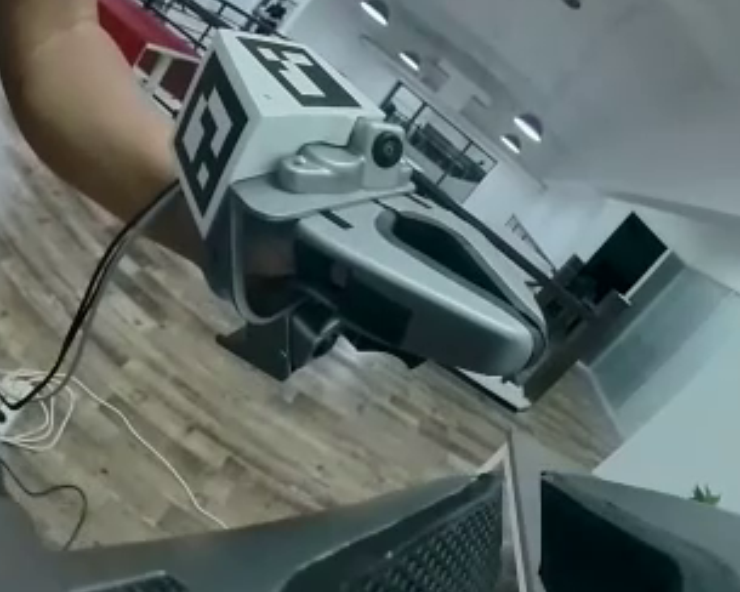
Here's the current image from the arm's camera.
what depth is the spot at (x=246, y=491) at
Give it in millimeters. 1435 mm.
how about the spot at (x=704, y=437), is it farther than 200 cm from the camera No.
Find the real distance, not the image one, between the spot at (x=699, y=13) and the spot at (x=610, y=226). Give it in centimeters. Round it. 324 cm.
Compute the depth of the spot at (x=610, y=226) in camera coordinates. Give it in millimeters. 4594 mm.
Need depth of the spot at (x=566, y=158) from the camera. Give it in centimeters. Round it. 550 cm.
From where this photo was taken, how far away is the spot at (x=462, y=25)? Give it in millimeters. 5636 mm.
